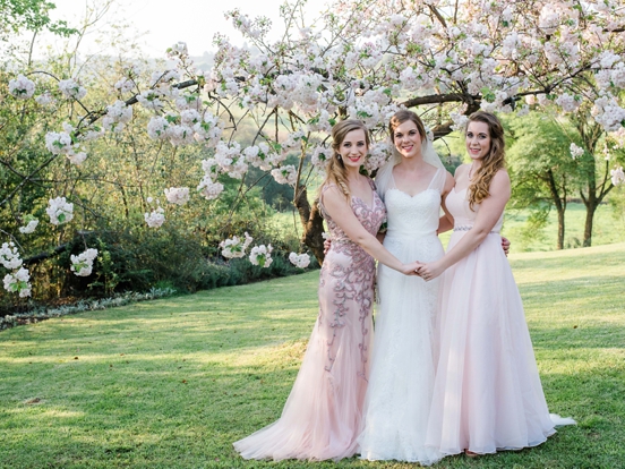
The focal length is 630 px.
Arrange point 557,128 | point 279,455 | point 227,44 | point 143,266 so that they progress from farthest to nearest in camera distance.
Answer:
1. point 557,128
2. point 143,266
3. point 227,44
4. point 279,455

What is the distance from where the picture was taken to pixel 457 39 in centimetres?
432

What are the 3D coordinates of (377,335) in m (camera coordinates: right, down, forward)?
(0.37, 0.57, 3.56)

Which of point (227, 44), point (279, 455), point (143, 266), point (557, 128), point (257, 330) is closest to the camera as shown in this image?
point (279, 455)

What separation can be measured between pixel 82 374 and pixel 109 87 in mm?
11273

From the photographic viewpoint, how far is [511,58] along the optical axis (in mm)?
4637

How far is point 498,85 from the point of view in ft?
14.0

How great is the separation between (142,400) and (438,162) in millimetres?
3059

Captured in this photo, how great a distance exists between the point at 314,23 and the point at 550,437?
3888 millimetres

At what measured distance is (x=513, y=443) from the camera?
10.7 ft

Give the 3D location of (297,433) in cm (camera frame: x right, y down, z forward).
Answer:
(-9, 113, 357)

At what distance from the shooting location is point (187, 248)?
41.1 feet

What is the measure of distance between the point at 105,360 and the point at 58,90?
11.7 ft

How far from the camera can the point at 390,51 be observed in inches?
173

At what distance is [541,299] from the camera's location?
367 inches

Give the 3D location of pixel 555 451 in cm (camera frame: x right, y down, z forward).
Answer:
(129, 115, 334)

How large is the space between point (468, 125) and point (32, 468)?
10.6ft

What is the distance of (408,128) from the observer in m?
3.63

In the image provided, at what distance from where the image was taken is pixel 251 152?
3658 mm

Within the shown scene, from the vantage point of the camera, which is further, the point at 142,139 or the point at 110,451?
the point at 142,139

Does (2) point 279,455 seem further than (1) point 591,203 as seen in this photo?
No

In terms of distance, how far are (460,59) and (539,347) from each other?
3.12 meters
